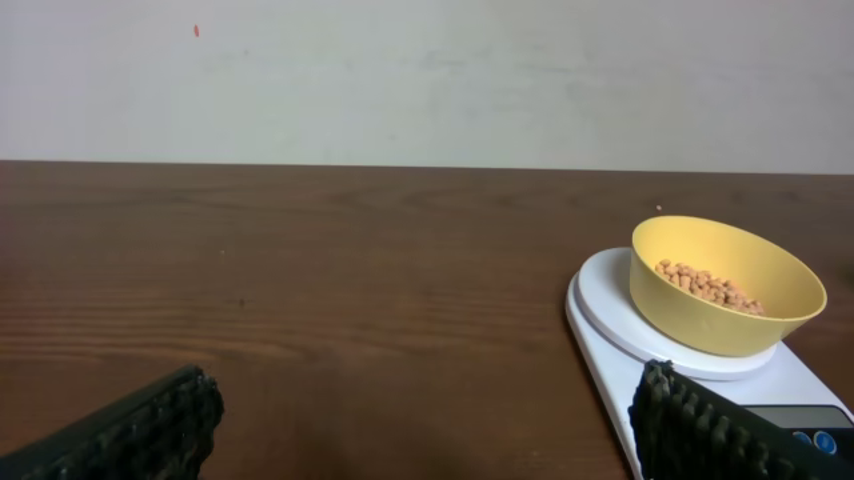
the scale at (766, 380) distance from lens: 11.3 inches
end effector tip to the pale yellow bowl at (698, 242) distance: 13.1 inches
side shift to align with the scale: right 8.8 inches
